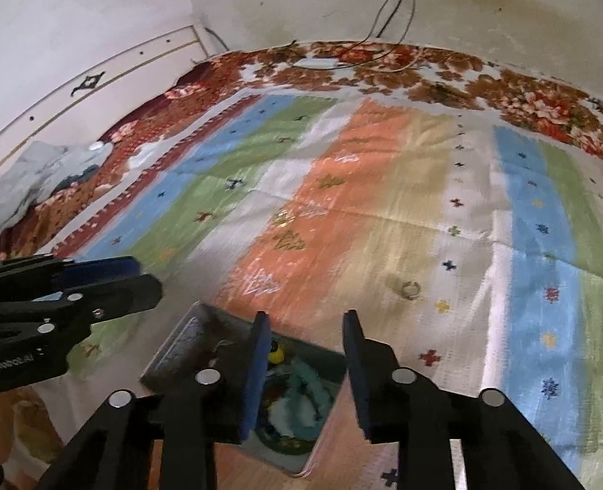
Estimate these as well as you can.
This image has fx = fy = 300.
Of the bed at pixel (530, 205) and the bedspread at pixel (530, 244), the shallower in depth is the bedspread.
The camera is separated from the point at (225, 194) by forty-five centimetres.
The point at (550, 274) is at a depth of twenty-seven centimetres.
The distance between the lens and the point at (90, 109) is seventy-three centimetres.
The scene depth at the point at (308, 370) is twenty-four centimetres.
The distance from the camera to the point at (221, 227) is forty centimetres.
Looking through the camera, the point at (138, 28) is about seventy-nine centimetres away.
The estimated depth of the point at (134, 140) from the camera is sixty-eight centimetres.
